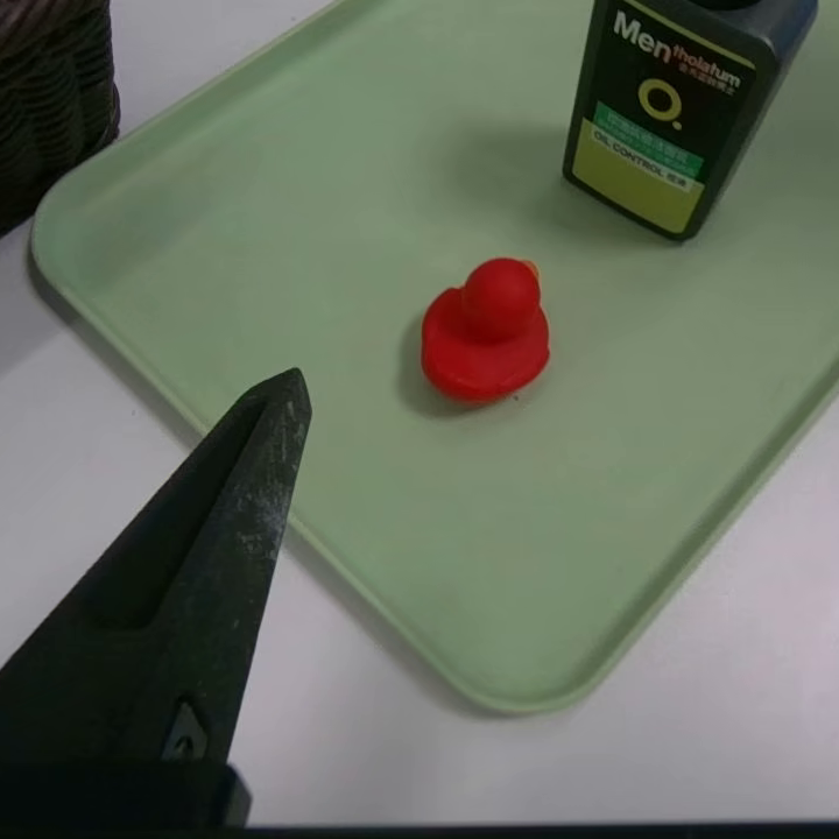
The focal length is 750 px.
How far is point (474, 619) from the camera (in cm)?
24.6
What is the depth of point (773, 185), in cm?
32.4
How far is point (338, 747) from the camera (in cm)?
23.0
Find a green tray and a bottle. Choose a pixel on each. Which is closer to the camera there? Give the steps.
Green tray: pixel (255, 240), depth ≈ 29.0 cm
Bottle: pixel (685, 56), depth ≈ 23.0 cm
Depths: 23.0 < 29.0
Answer: bottle
